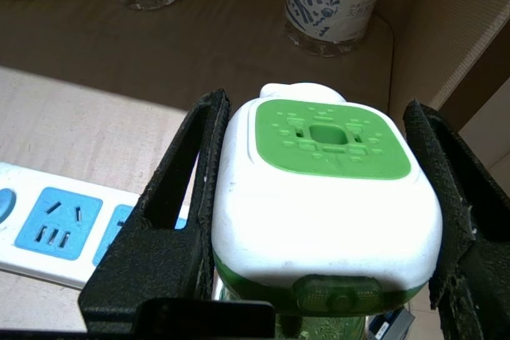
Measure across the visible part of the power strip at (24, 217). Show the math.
Real size ≈ 5.3 cm
Edge pixels: (12, 270), (36, 171)
Apparent size = √((36 - 12)² + (270 - 171)²) = 102 px
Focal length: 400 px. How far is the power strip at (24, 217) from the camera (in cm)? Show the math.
Distance from the camera = focal length · real size / apparent size = 400 · 5.3 / 102 = 20.8 cm
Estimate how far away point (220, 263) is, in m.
0.075
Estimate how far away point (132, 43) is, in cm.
31.7
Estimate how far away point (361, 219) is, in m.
0.073
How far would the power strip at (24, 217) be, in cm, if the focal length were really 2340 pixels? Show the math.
Distance from the camera = focal length · real size / apparent size = 2340 · 5.3 / 102 = 121.6 cm
